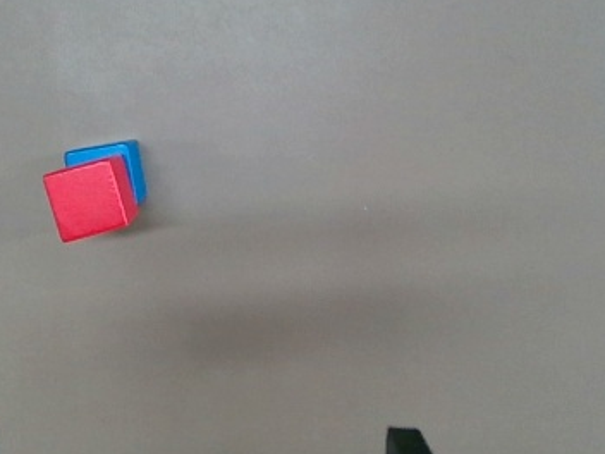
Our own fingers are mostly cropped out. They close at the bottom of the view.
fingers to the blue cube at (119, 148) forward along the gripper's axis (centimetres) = 35
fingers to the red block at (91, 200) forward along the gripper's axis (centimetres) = 30
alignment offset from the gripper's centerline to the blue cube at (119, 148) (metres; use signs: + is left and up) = [0.08, 0.06]
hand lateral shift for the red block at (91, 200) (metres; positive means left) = 0.09
